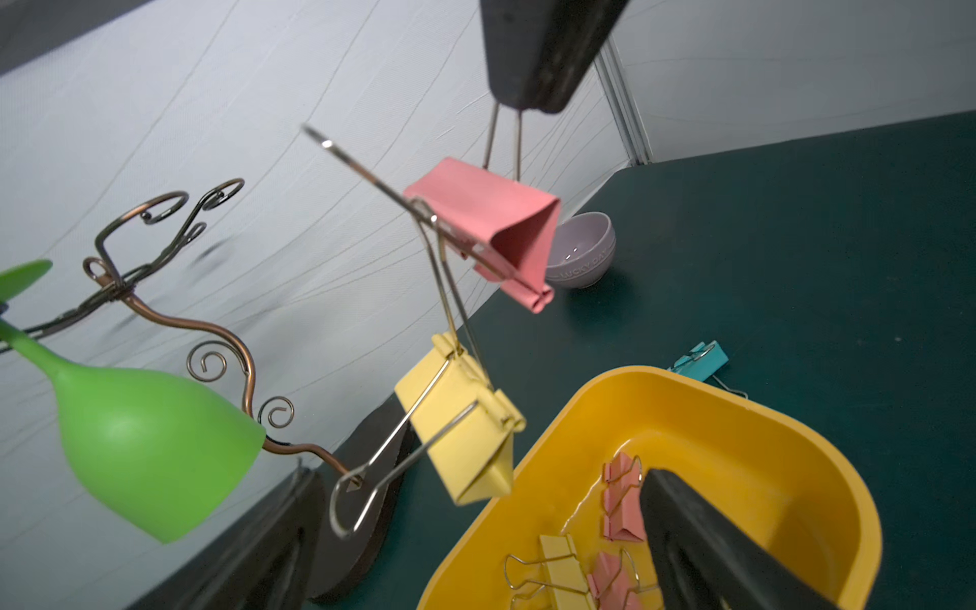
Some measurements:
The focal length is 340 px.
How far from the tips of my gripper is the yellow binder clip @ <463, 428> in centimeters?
1.6 cm
